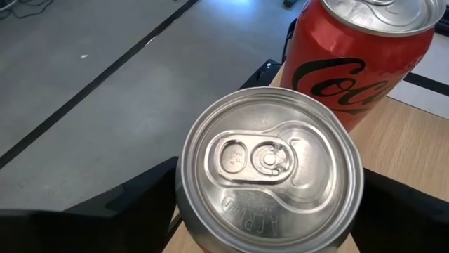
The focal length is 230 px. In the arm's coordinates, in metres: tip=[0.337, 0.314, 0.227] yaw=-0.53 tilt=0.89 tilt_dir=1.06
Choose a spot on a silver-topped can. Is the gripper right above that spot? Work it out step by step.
Silver-topped can: pixel (270, 165)
Spot straight below the gripper: (247, 168)
Gap right in the picture ≈ 0.005 m
Gap up in the picture ≈ -0.012 m
Picture right, in the arm's axes = (cos(yaw), sin(yaw)) = (cos(-0.53), sin(-0.53)) = (0.863, -0.506)
Picture up, in the arm's axes = (-sin(yaw), cos(yaw)) = (0.506, 0.863)
Move = gap right × picture right + gap up × picture up = 0.005 × (0.863, -0.506) + (-0.012) × (0.506, 0.863) = (-0.002, -0.013) m
Goal = tip + move = (0.337, 0.314) + (-0.002, -0.013) = (0.335, 0.301) m
Distance to move = √((-0.002)² + (-0.013)²) = 0.013 m
Lined up (within 0.02 m)? 0.013 < 0.02, so yes
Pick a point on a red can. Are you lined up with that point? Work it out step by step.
Red can: pixel (354, 63)
Spot straight below the gripper: (247, 168)
Gap right in the picture ≈ 0.050 m
Gap up in the picture ≈ 0.039 m
Picture right, in the arm's axes = (cos(yaw), sin(yaw)) = (cos(-0.53), sin(-0.53)) = (0.863, -0.506)
Picture up, in the arm's axes = (-sin(yaw), cos(yaw)) = (0.506, 0.863)
Move = gap right × picture right + gap up × picture up = 0.050 × (0.863, -0.506) + 0.039 × (0.506, 0.863) = (0.063, 0.008) m
Goal = tip + move = (0.337, 0.314) + (0.063, 0.008) = (0.400, 0.322) m
Distance to move = √(0.063² + 0.008²) = 0.064 m
Lined up (within 0.02 m)? 0.064 ≥ 0.02, so no
